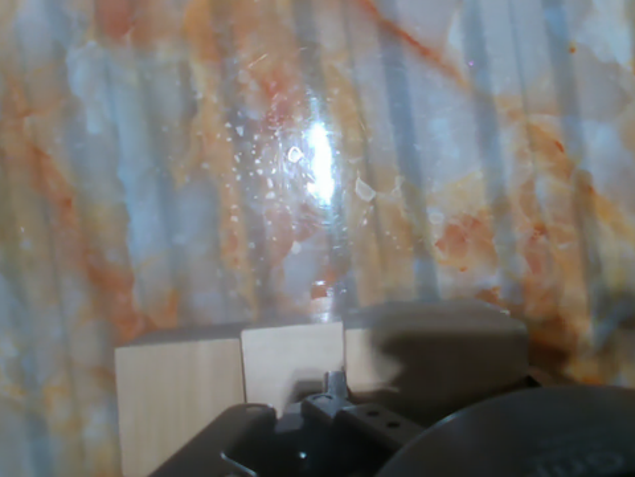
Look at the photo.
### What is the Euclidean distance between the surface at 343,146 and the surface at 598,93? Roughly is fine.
14 cm.

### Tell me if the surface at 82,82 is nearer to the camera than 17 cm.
No.

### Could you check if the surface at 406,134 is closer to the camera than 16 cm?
No.

